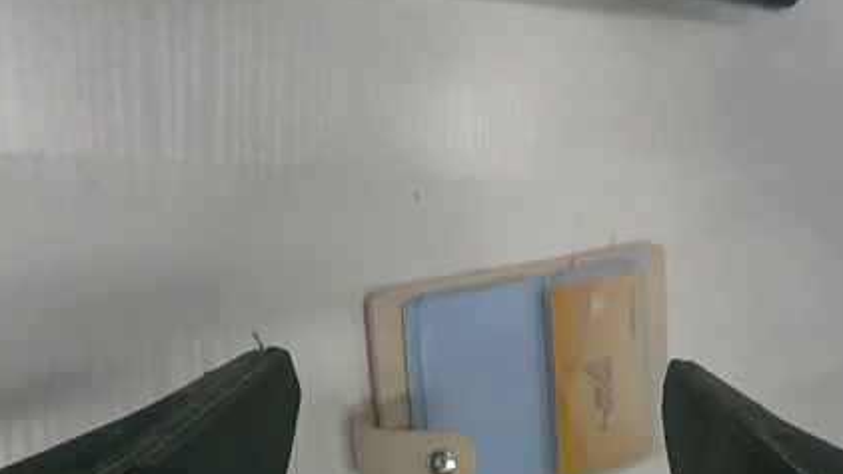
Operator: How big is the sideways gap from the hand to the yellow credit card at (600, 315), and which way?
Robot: Best guess: 47 millimeters to the right.
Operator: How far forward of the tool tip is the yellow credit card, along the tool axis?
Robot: 124 millimeters more.
